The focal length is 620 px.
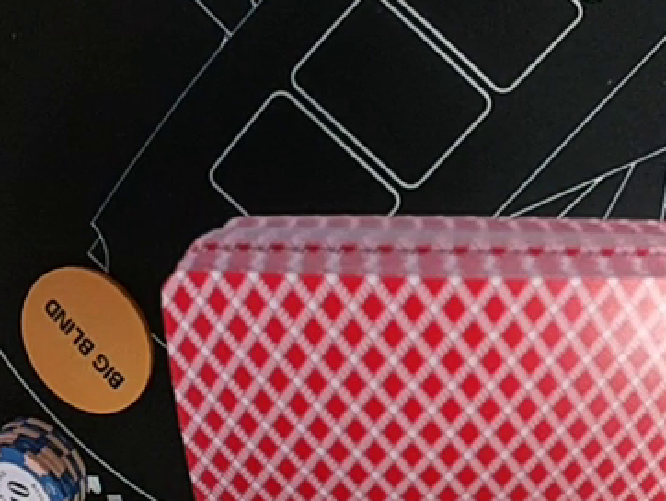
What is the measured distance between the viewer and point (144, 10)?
6.45 inches

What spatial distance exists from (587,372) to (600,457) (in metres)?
0.011

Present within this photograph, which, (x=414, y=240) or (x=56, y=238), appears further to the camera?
(x=56, y=238)

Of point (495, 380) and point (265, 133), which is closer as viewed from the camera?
point (495, 380)

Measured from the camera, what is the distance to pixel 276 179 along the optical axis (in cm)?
17.0

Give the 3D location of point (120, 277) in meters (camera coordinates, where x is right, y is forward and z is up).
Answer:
(-0.065, 0.184, -0.008)

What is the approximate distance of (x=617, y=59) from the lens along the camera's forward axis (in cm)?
14.8

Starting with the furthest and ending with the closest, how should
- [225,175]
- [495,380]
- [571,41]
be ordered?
[225,175] > [571,41] > [495,380]

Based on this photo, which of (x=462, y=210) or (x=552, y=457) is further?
(x=462, y=210)

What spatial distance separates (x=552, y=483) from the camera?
61 mm

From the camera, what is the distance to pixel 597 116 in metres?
0.152

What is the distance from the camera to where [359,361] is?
61 millimetres

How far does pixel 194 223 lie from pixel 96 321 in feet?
0.150

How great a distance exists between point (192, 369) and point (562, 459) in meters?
0.040

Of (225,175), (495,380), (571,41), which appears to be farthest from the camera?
(225,175)

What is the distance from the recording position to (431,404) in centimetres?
6.0

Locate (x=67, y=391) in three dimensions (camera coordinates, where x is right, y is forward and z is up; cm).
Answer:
(-9.0, 19.3, -4.6)

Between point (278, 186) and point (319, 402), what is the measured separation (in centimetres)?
11.3

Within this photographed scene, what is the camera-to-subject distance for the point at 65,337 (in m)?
0.188

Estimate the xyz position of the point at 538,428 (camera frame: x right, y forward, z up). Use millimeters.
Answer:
(21, 59, -18)

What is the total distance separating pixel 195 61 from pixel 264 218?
0.107m

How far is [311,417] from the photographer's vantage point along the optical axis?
0.207 feet
